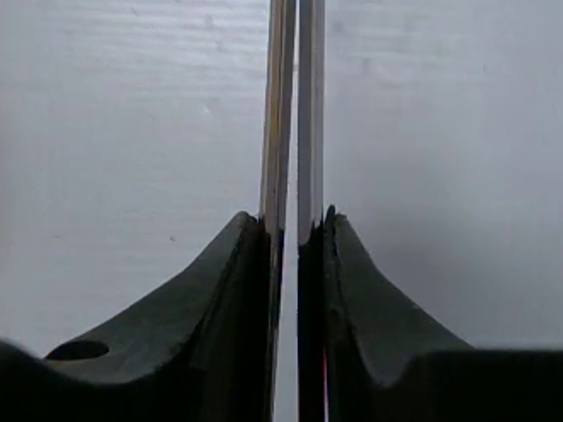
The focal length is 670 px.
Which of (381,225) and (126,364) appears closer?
(126,364)

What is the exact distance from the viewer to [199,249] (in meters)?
0.254

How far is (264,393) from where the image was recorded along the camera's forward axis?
135 mm

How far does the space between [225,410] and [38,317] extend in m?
0.185

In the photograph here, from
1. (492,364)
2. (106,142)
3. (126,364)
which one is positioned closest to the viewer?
(492,364)

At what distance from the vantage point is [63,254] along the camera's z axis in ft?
0.853

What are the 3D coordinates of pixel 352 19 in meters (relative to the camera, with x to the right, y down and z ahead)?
(0.026, -0.070, 0.238)

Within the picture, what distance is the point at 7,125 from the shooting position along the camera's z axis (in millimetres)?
258

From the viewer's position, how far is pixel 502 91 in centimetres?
23.4

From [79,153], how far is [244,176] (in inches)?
2.51

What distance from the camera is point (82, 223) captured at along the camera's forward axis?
0.847 feet

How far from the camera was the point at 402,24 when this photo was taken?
236 millimetres

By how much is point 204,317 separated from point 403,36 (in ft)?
0.569

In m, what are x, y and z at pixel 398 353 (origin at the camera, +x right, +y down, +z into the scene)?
(0.013, 0.016, 0.077)

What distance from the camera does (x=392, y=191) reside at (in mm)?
243

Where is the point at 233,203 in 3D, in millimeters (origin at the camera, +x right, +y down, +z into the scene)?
(-17, -3, 251)

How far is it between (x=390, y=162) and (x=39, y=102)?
134mm

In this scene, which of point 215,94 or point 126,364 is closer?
point 126,364

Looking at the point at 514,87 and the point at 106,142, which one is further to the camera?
the point at 106,142

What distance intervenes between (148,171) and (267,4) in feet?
0.251

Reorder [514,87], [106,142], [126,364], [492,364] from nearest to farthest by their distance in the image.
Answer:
[492,364], [126,364], [514,87], [106,142]

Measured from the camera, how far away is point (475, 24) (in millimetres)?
233
